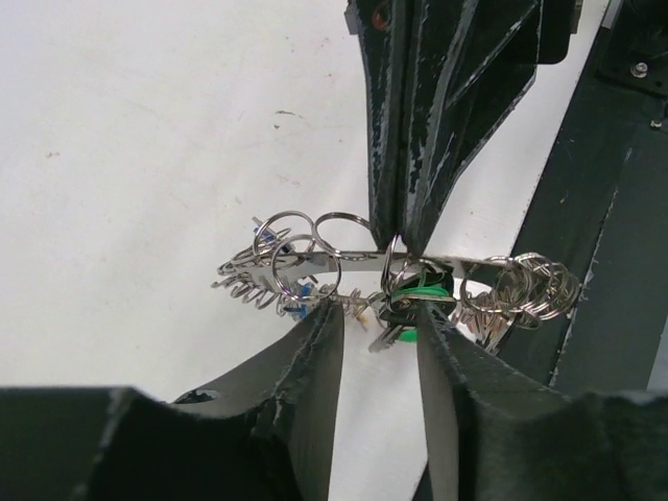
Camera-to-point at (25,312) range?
About 391 mm.

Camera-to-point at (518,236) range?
About 359 mm.

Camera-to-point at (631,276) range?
About 336 mm.

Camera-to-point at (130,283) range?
About 388 mm.

